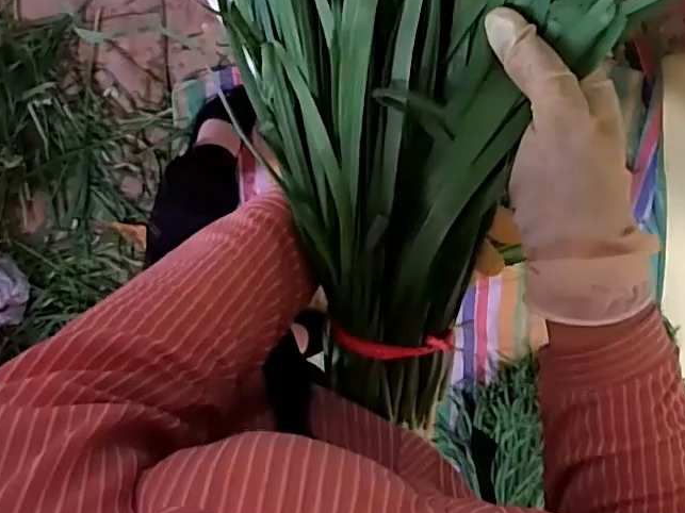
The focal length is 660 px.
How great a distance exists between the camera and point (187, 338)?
342 millimetres

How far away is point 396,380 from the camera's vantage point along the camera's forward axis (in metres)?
0.433

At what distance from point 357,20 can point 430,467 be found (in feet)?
0.921

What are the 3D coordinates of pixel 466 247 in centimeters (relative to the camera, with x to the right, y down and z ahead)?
(7.0, -0.5, 36.6)

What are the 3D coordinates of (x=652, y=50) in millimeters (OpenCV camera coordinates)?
(613, -397, 1140)

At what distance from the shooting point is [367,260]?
14.65 inches

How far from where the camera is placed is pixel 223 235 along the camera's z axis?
15.62 inches

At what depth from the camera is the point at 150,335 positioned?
330 mm

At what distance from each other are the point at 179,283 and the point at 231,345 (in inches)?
1.79

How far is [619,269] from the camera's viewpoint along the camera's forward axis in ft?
0.961

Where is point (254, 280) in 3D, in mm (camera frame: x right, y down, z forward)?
(-51, 14, 376)

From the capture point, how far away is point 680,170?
1.175m

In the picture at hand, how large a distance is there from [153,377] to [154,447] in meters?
0.044

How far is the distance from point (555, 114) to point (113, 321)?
245 millimetres

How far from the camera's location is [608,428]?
1.015ft

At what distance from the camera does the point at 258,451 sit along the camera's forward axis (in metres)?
0.256
